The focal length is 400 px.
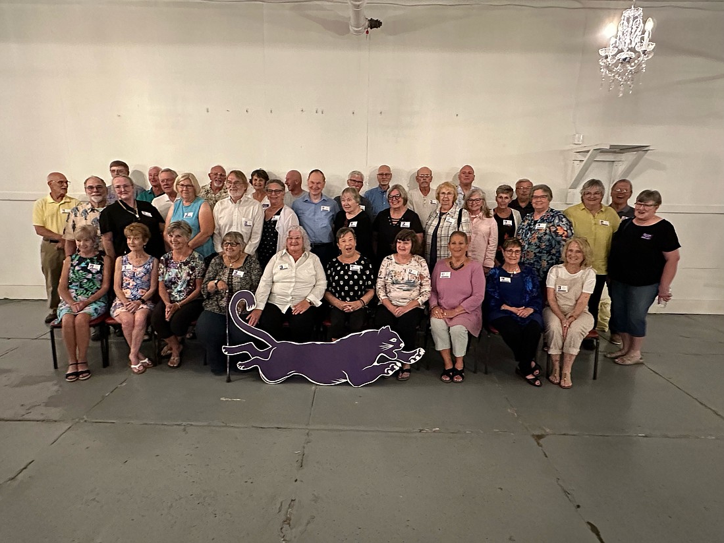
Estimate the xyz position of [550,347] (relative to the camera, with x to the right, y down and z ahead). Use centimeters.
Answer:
(146, 59, 313)

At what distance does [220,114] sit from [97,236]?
2.26 meters

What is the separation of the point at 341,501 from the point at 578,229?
2992 mm

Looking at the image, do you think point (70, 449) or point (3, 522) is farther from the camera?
point (70, 449)

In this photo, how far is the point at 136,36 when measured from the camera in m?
4.72

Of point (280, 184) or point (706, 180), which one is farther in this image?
point (706, 180)

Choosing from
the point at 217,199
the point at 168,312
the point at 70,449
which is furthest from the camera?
the point at 217,199

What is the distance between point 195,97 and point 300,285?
10.1 feet

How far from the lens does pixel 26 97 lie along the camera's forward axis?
15.9 ft

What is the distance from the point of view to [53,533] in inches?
66.1

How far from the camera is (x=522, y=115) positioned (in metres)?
4.87

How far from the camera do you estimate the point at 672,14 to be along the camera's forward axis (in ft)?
15.5

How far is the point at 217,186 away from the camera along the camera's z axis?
4436mm

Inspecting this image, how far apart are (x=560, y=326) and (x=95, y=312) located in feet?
12.0

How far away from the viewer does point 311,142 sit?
4.91 m

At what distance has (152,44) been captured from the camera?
15.5 feet

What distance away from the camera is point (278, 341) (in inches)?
117

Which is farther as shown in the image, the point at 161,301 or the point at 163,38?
the point at 163,38

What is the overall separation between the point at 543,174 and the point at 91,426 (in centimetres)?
510

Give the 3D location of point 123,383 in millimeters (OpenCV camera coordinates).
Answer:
(-1767, 827, 2994)

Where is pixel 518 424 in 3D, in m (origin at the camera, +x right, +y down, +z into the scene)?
(0.98, 0.96, 2.55)

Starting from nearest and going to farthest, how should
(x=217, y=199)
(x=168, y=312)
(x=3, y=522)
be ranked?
(x=3, y=522) < (x=168, y=312) < (x=217, y=199)

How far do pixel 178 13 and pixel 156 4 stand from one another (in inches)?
10.5
